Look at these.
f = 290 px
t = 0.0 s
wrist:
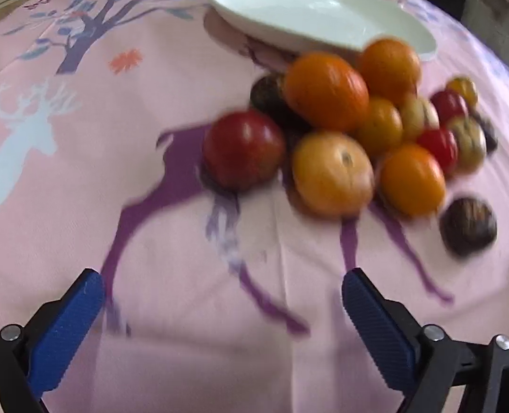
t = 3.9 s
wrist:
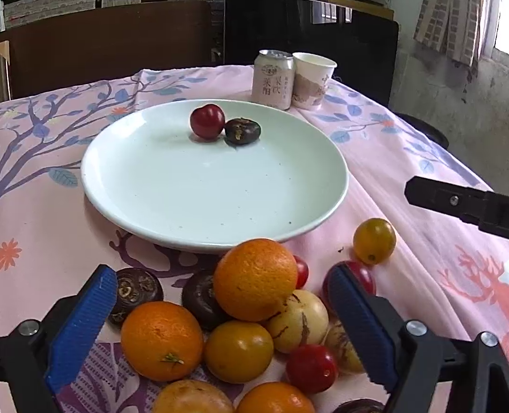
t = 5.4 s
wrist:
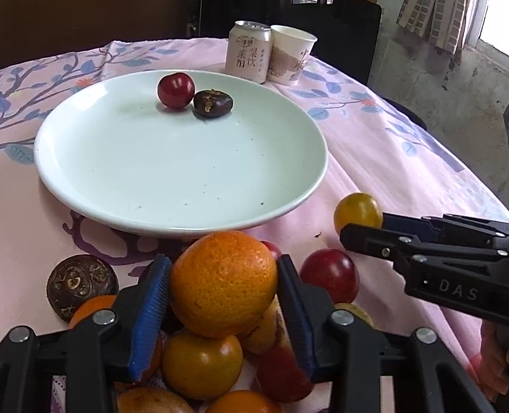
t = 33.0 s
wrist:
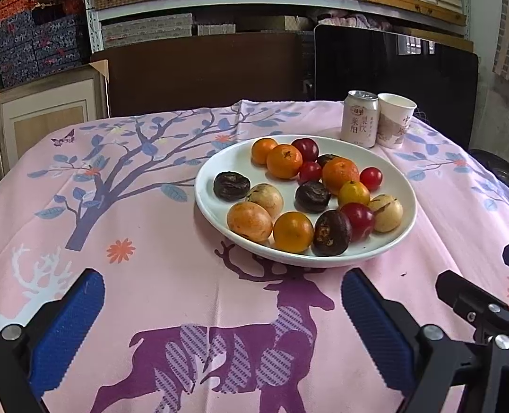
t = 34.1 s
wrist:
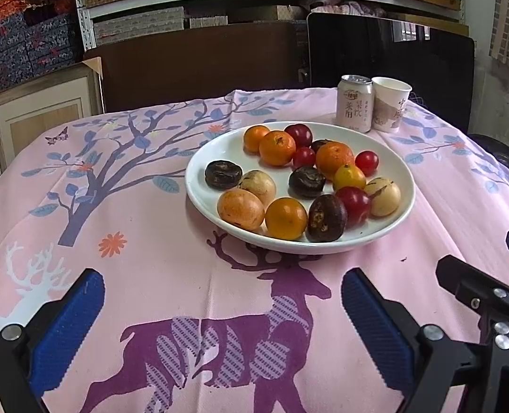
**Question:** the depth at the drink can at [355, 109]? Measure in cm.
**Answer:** About 43.6 centimetres.

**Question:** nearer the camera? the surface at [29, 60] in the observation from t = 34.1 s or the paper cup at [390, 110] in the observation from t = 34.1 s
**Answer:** The paper cup at [390, 110] in the observation from t = 34.1 s is closer to the camera.

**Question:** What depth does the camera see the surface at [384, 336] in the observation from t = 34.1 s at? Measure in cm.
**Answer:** 7.9 centimetres, roughly.

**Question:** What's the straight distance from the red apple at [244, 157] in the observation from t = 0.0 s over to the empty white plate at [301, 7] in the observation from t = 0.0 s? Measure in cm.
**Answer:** I'd say 28.5 centimetres.

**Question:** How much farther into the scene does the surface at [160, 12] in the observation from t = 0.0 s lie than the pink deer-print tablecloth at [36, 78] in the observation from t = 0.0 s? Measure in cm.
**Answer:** That's about 7.4 centimetres.

